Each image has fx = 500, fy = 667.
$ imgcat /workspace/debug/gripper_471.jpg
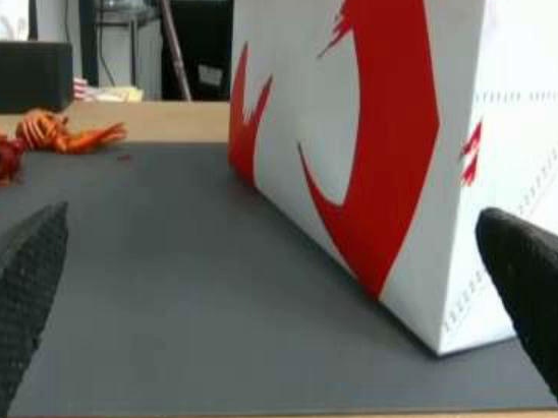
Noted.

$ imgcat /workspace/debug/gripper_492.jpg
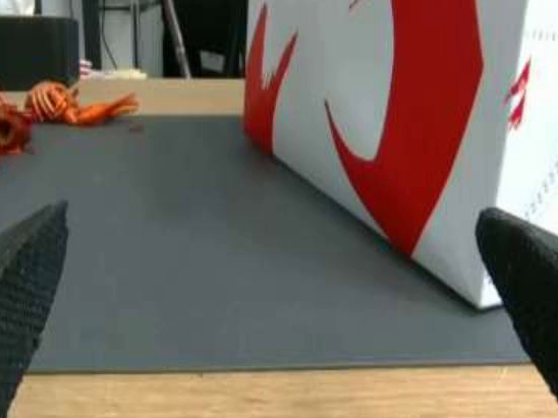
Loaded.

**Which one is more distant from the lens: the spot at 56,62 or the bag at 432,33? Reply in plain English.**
It would be the spot at 56,62.

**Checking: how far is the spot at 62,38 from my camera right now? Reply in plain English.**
Its depth is about 67.3 cm.

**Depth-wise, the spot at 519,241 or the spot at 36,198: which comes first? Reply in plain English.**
It looks like the spot at 519,241 is nearer.

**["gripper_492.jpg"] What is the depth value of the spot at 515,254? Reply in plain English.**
Around 11.1 cm.

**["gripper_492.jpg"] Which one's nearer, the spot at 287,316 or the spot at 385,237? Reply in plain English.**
The spot at 287,316, by the look of it.

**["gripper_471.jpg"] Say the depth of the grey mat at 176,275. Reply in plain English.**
The grey mat at 176,275 sits about 30.6 cm away.

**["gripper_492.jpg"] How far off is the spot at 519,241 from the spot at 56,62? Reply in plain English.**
It's about 69.2 cm.

